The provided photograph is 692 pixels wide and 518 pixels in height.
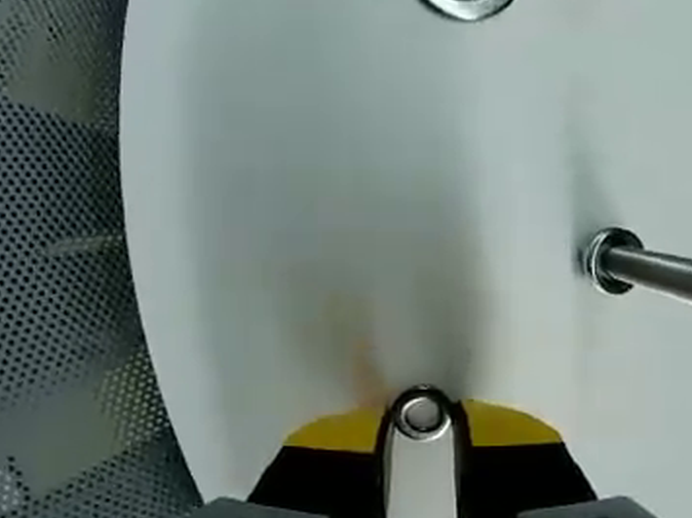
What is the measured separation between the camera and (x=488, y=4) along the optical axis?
112 millimetres

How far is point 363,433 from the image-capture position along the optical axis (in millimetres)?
93

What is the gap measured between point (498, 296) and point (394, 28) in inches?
3.71

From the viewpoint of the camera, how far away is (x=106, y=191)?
0.152 metres

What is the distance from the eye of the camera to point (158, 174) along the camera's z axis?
0.435 feet

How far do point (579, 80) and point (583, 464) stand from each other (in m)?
0.146

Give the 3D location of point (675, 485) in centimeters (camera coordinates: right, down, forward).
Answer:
(15.0, 11.5, 12.6)

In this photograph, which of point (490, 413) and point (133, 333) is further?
point (133, 333)

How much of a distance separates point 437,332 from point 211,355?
0.256 ft

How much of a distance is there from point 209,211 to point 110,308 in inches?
2.74

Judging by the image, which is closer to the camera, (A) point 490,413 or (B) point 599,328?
(A) point 490,413

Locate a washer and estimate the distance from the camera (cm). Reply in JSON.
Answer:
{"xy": [420, 413], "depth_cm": 13.0}

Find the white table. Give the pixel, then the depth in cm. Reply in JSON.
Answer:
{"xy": [342, 189], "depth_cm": 12.6}

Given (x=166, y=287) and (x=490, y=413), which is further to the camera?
(x=166, y=287)

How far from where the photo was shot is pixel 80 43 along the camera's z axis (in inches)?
5.66

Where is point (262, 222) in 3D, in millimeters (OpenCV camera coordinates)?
(-27, -11, 130)

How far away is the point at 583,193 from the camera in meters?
0.117

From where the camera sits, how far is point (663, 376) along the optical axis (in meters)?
0.121

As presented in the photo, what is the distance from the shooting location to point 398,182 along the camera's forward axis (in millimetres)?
124
